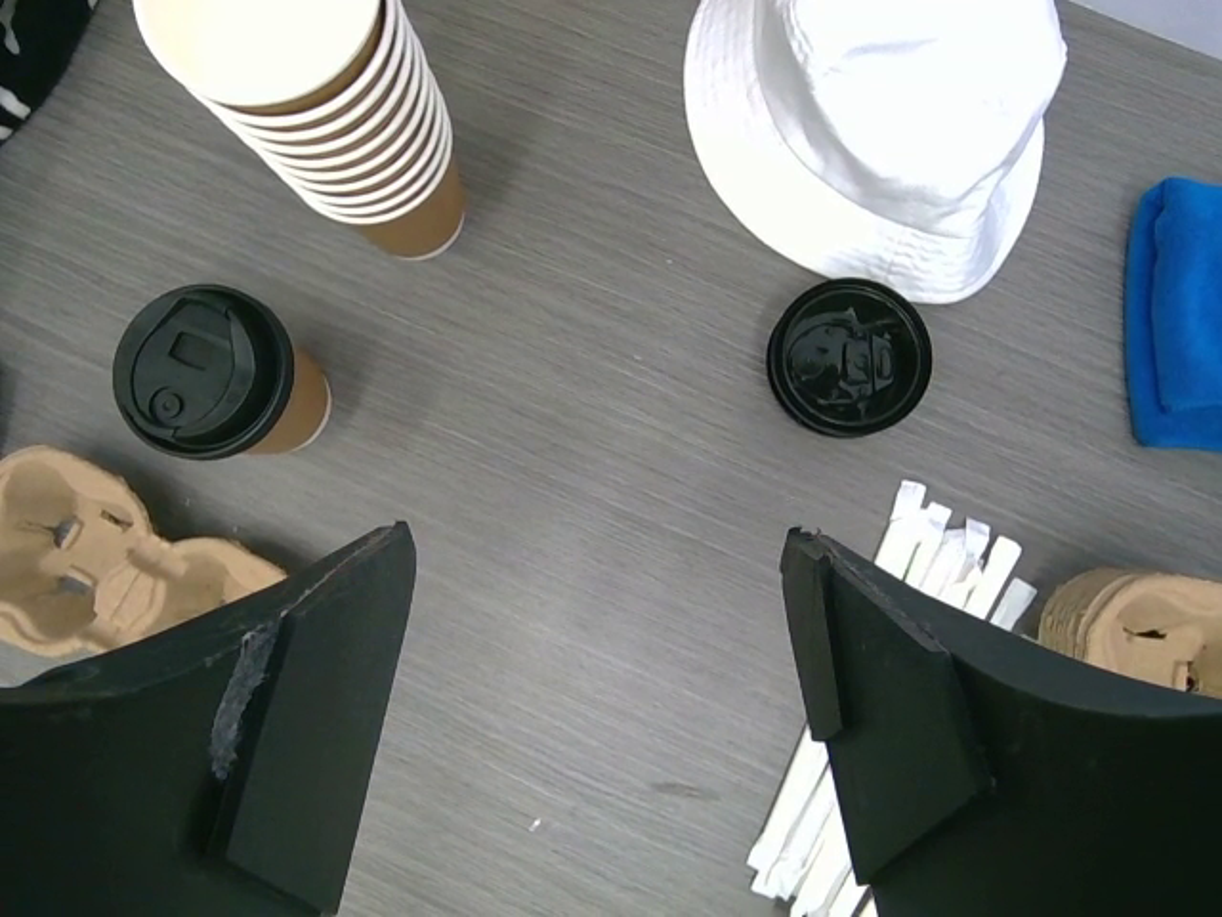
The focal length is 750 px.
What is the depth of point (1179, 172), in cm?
46.4
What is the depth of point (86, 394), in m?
0.464
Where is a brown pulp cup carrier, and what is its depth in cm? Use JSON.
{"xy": [90, 581], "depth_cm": 44.8}
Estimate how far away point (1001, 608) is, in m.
0.432
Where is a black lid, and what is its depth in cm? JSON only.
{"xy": [850, 352], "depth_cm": 43.4}
